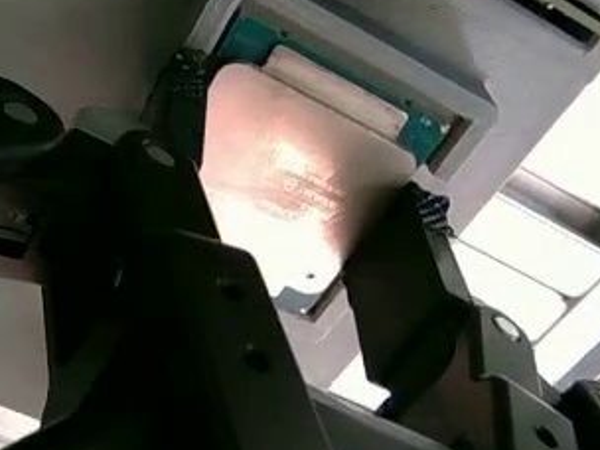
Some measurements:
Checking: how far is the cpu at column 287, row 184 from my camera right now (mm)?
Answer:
Around 147 mm.
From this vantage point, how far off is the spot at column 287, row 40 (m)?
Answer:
Somewhere near 0.139 m.
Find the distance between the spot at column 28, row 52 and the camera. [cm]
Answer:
15.0 cm.
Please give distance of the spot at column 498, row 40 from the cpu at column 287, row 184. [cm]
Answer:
Straight line: 4.8 cm.
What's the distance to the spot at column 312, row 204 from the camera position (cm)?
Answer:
I'd estimate 15.0 cm.
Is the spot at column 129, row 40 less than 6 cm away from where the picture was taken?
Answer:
No
